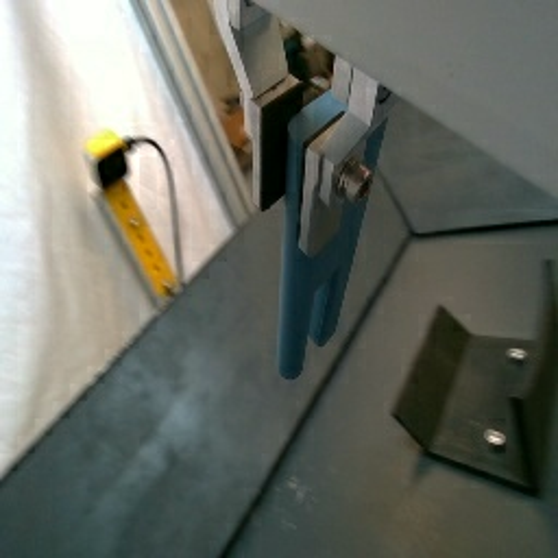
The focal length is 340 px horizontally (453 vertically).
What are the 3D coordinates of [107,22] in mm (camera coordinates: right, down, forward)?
(-241, -284, 494)

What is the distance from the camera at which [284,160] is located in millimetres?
143

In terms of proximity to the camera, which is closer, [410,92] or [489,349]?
[410,92]

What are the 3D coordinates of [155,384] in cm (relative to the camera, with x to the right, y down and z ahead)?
(-13.7, 9.1, 39.9)

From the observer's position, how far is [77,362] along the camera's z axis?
1.450ft

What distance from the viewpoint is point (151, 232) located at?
1.611 ft

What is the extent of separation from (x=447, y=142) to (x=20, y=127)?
60.4 centimetres

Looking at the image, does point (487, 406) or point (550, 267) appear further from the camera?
point (487, 406)

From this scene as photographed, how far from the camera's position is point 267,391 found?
1.350ft

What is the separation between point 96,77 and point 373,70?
522mm

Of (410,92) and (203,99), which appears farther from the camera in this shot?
(203,99)

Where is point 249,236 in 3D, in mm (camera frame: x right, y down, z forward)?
(-35, -51, 519)

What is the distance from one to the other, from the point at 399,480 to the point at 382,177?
43.1 centimetres

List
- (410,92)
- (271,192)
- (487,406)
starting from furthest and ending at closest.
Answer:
(487,406) > (271,192) > (410,92)

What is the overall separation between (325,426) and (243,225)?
0.851 feet

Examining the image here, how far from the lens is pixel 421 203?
55.8 cm

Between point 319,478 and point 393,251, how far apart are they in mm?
310

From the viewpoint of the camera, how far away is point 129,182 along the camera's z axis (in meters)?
0.509

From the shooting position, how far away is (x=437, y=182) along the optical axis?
21.30 inches

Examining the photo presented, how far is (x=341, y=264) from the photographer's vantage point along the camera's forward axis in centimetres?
20.5

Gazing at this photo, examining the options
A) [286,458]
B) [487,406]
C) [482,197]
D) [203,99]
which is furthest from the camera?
[203,99]

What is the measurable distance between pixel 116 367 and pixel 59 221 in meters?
0.172

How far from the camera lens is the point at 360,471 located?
32.7 cm
